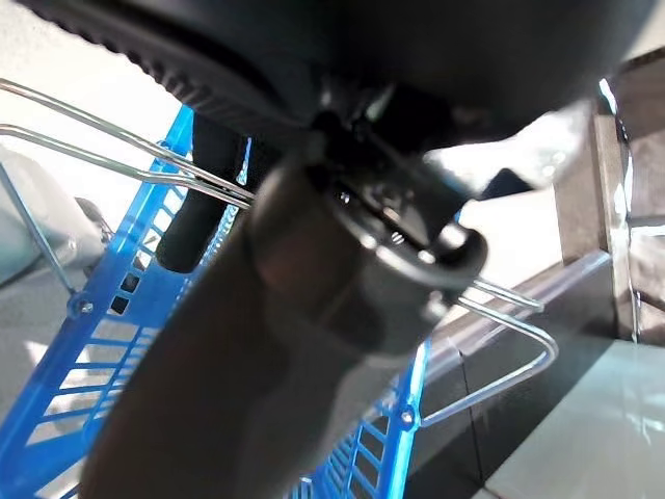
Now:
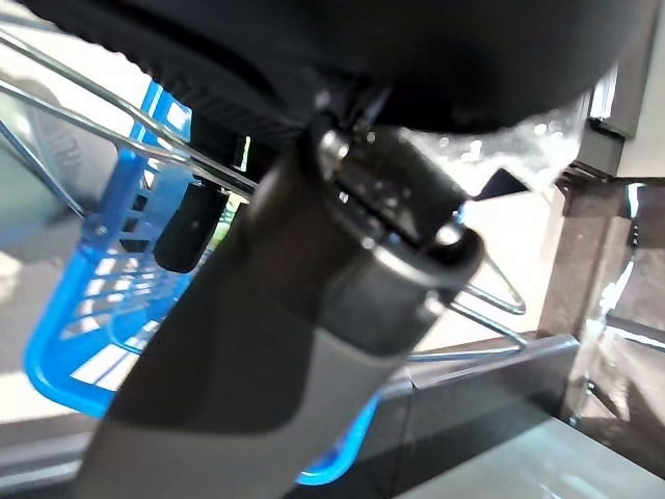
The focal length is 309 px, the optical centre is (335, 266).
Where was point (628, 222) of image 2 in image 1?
[611, 119]
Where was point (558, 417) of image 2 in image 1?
[620, 338]
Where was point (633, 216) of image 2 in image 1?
[614, 111]
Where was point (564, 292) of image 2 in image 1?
[576, 211]
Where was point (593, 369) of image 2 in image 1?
[635, 277]
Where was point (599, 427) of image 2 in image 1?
[662, 334]
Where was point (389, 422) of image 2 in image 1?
[450, 402]
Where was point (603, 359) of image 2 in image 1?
[640, 263]
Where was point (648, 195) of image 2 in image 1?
[621, 85]
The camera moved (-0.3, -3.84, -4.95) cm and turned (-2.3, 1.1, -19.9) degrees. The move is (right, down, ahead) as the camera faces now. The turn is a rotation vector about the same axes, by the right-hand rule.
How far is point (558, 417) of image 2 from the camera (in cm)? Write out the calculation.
Match in image 1: (620, 338)
Lens distortion: small
Corrected for the turn = (620, 338) rotated by (2.3, -1.1, 19.9) degrees = (567, 413)
Shift in x = 567 - 558 = 9 px, too small to triangulate
Depth by eye ≈ 117.6 cm
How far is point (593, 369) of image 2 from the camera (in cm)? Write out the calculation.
Match in image 1: (635, 277)
Lens distortion: small
Corrected for the turn = (635, 277) rotated by (2.3, -1.1, 19.9) degrees = (603, 363)
Shift in x = 603 - 593 = 10 px
Pixels from centre = 603 - 335 = 268 px
Depth = (focal length * move right - pixels from centre * move ahead) / shift = (309 * (-0.3) - 268 * (-4.95)) / 10 = (-92.7 - (-1326.6)) / 10 = 1233.9 / 10 = 123.4 cm
